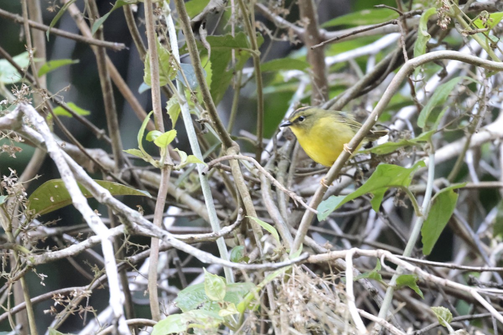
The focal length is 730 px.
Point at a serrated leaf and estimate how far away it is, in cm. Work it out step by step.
Pixel: (62, 197)
Edges: (28, 199), (146, 192)
Size in the image = √((146 - 28)² + (199 - 192)²) = 118 px
True size ≈ 12.9 cm
Depth = focal length × true size / size in the image = 730 × 12.9 / 118 = 79.8 cm
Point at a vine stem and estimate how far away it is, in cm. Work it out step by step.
Pixel: (195, 148)
Edges: (163, 6), (228, 281)
Size in the image = √((228 - 163)² + (281 - 6)²) = 283 px
True size ≈ 31.2 cm
Depth = focal length × true size / size in the image = 730 × 31.2 / 283 = 80.5 cm
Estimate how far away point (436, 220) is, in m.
0.918
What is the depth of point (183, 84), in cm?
85.7
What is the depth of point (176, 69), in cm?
85.1
